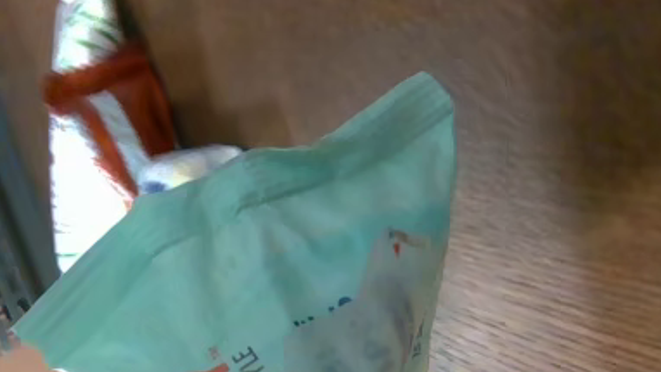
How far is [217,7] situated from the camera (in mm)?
200

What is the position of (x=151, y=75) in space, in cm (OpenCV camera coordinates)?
(-7.9, -4.8, 25.2)

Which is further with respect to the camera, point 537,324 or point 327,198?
point 537,324

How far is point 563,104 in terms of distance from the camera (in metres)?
0.107

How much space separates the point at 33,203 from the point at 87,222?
459 millimetres

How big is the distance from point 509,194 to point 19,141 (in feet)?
2.043

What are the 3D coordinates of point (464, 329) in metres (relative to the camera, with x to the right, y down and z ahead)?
(0.036, 0.039, 0.147)

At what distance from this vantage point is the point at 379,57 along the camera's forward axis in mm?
144

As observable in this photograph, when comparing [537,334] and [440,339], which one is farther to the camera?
[440,339]

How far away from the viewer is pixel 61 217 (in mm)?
275

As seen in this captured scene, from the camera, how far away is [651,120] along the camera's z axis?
0.312 ft

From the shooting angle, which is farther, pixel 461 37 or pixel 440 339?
pixel 440 339

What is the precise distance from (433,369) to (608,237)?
2.93 inches

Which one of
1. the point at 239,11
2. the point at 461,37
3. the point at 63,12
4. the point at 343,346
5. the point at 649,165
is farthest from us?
the point at 63,12

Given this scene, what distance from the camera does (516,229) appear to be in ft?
0.409

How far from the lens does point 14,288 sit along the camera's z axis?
2.155 feet

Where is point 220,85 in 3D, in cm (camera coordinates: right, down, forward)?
(-4.1, -3.7, 21.4)

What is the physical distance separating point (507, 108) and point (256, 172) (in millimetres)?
60

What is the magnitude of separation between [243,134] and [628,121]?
0.464 feet

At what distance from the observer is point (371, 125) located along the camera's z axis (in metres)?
0.090

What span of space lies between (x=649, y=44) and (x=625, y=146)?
1.8 cm

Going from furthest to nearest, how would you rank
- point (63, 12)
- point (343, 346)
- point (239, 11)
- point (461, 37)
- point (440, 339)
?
point (63, 12)
point (239, 11)
point (440, 339)
point (461, 37)
point (343, 346)

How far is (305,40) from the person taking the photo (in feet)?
0.543
